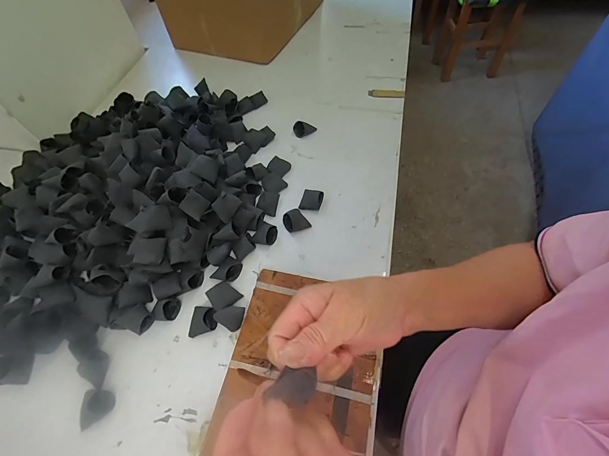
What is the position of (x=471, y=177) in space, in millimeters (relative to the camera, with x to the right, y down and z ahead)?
(757, -228, 1427)

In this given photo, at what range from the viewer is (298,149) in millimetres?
605

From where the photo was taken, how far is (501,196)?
1.376 m

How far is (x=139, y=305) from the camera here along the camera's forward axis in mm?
434

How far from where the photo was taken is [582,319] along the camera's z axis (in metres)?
0.225

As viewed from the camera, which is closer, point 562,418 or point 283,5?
point 562,418

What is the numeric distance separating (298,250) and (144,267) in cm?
21.9

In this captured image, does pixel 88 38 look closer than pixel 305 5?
Yes

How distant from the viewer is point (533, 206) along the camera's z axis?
52.14 inches

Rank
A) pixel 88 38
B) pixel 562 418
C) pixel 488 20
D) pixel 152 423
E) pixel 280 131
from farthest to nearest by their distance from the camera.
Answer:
pixel 488 20
pixel 88 38
pixel 280 131
pixel 152 423
pixel 562 418

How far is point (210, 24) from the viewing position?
0.730 meters

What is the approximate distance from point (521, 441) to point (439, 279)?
0.127 metres

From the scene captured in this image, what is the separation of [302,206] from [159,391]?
12.98 inches

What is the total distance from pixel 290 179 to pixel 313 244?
0.462 feet

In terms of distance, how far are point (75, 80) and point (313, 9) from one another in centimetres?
62.4

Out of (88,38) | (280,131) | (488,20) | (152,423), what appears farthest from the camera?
(488,20)

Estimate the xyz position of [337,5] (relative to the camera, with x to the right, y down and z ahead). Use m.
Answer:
(0.089, -0.606, 0.850)

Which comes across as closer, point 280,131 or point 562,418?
point 562,418

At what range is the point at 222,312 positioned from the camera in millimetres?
412

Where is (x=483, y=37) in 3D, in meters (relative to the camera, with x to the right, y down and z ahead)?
(0.894, -0.951, 1.567)

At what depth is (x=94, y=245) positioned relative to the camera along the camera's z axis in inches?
17.75

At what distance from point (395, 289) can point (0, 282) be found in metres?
0.582

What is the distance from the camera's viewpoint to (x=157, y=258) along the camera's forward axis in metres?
0.425
